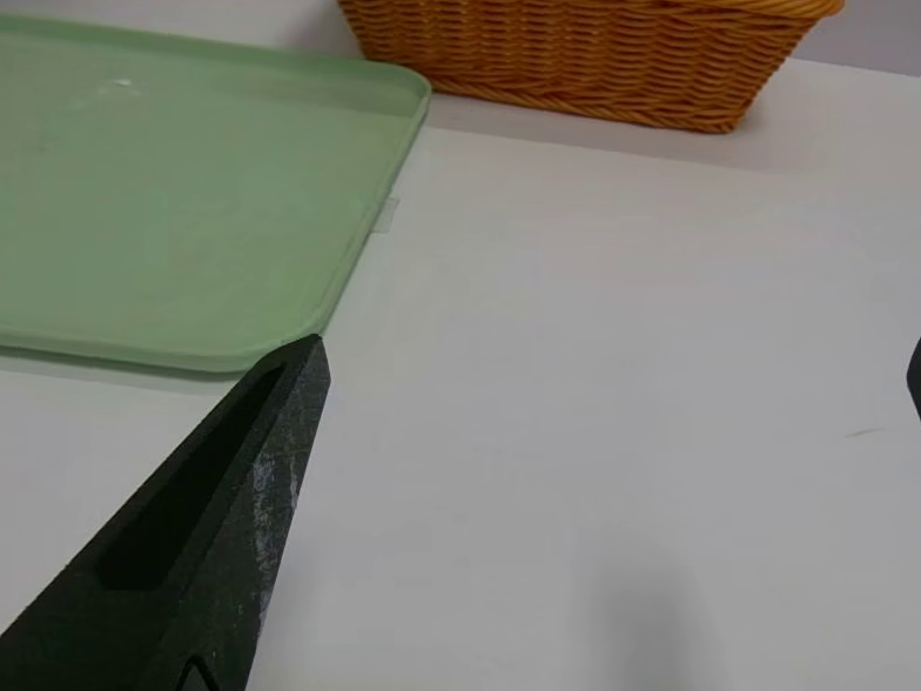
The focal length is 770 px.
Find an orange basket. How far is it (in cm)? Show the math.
Location: (614, 41)
Edge pixels: (362, 48), (792, 48)
Apparent size = 792 - 362 = 430 px
Real size ≈ 23.9 cm
Depth = focal length × real size / apparent size = 770 × 23.9 / 430 = 42.8 cm
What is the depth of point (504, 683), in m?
0.19
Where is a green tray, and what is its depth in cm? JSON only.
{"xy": [92, 190], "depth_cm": 33.2}
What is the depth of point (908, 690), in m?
0.20
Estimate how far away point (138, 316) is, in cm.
27.5
